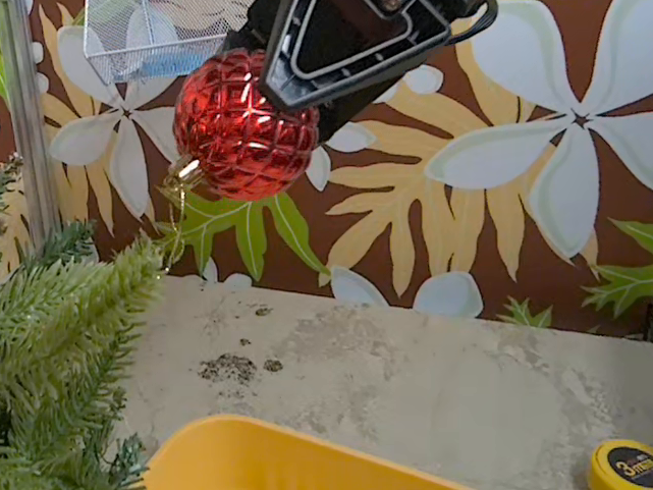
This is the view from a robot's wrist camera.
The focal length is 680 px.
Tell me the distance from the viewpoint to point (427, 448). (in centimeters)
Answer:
Around 62.0 cm
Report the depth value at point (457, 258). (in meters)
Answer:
Around 0.843 m
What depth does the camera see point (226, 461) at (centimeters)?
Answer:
Around 54.0 cm
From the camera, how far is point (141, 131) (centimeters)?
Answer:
Around 87.0 cm
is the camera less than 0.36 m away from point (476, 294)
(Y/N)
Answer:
N
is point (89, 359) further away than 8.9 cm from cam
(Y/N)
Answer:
Y
